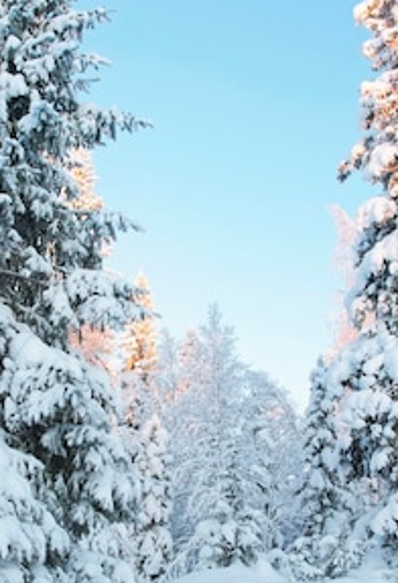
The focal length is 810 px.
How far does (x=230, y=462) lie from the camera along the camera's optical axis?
25675 millimetres

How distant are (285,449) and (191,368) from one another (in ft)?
34.9

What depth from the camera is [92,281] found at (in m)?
10.3

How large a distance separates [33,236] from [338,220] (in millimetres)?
34453

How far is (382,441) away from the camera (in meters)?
15.4

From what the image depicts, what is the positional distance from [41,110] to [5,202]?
132 centimetres

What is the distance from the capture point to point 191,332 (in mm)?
73519

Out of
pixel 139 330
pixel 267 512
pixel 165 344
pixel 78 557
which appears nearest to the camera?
pixel 78 557

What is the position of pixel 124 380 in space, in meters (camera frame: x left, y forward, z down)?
(3.66, 39.74, 4.42)

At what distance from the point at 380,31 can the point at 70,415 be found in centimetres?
1257

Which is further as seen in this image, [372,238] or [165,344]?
[165,344]

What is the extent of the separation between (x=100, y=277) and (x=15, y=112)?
2518 millimetres

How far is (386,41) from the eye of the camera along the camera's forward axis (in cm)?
1815

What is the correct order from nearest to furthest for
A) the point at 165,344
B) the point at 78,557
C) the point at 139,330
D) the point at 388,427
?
the point at 78,557
the point at 388,427
the point at 139,330
the point at 165,344

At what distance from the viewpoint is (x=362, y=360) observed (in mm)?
16175

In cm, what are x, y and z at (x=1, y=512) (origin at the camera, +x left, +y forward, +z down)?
(201, 799, 224)

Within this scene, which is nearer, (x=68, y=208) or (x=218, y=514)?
(x=68, y=208)

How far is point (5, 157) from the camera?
965cm

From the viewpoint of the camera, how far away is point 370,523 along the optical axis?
49.8 feet

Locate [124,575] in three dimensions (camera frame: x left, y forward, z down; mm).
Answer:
(975, 10421, 3757)

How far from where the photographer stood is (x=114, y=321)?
401 inches

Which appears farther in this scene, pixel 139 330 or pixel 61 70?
pixel 139 330

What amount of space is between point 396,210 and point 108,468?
9.77m
